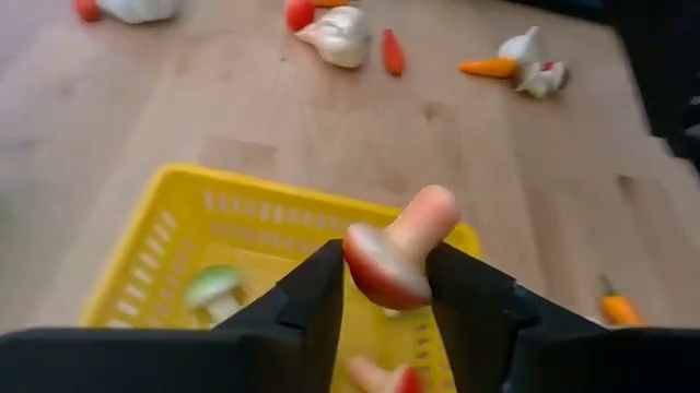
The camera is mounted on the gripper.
Operator: you need to point at the pale stem seen at (424, 214) - up or down in your camera picture?
Robot: up
Operator: How far off is the small toy mushroom seen at (394, 249) from the hand's fingertips?
Robot: 0.6 inches
Operator: How far do I need to slide sideways to line up with the pale stem seen at (424, 214)?
Robot: 0.4 inches to the right
Operator: Could you estimate how far the pale stem seen at (424, 214) is from the camera?
Robot: 4.0 inches
